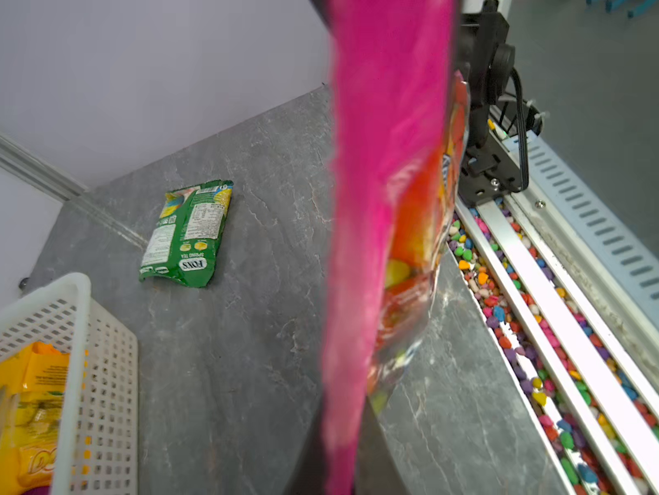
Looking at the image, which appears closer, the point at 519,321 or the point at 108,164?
the point at 519,321

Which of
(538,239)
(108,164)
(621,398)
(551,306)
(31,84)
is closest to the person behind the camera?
(621,398)

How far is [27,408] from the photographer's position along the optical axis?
0.942ft

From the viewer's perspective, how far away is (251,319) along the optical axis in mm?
344

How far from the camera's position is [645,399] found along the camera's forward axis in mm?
210

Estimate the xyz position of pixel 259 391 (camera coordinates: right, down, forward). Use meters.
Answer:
(-0.074, 0.143, 0.299)

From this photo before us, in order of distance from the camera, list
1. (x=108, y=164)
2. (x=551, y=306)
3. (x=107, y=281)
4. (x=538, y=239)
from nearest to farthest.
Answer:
(x=551, y=306) < (x=538, y=239) < (x=107, y=281) < (x=108, y=164)

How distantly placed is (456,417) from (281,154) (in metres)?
0.421

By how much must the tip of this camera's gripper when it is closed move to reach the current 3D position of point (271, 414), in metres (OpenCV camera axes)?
(-0.061, 0.108, 0.188)

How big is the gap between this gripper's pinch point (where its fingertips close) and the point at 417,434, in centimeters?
19.2

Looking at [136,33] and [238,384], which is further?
[136,33]

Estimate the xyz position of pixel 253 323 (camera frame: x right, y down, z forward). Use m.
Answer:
(-0.091, 0.086, 0.340)

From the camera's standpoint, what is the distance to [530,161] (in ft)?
1.087

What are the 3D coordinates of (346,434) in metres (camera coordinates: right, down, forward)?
(0.004, 0.044, 0.070)

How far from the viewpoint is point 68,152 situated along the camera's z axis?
57.9 cm

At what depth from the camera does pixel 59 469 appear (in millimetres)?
209

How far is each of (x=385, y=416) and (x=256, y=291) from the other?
20.2cm

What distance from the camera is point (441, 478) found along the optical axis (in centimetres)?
22.3

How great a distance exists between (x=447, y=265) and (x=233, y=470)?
0.289 m

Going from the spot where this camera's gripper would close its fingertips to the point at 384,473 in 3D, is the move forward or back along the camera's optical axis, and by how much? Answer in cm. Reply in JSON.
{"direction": "back", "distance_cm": 3.7}

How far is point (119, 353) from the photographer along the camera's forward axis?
0.328m

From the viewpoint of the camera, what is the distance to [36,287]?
0.506 metres

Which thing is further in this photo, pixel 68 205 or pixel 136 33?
pixel 68 205

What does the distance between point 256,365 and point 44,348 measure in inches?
9.56

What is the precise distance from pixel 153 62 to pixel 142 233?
282 millimetres

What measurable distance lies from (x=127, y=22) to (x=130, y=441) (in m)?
0.564

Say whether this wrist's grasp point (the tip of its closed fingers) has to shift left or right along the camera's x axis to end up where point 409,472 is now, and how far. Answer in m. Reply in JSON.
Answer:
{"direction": "right", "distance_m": 0.064}
